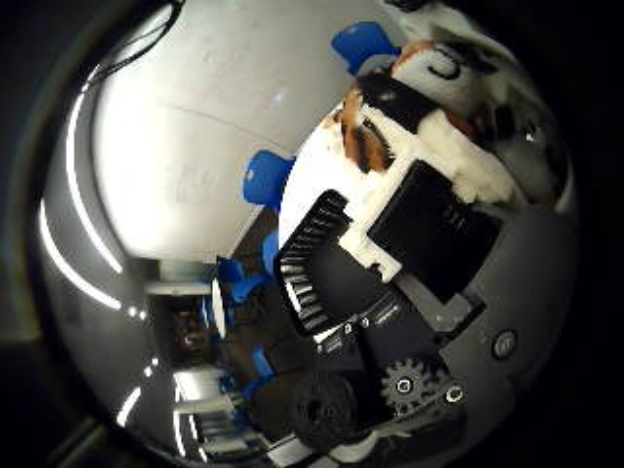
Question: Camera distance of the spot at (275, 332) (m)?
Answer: 2.018 m

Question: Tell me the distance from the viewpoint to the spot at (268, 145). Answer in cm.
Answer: 166.6 cm

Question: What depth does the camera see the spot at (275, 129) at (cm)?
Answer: 151.6 cm

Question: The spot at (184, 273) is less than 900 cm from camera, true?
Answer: Yep

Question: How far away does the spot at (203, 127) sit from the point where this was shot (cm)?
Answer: 117.2 cm

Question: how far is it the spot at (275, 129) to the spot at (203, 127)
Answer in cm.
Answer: 84.0 cm

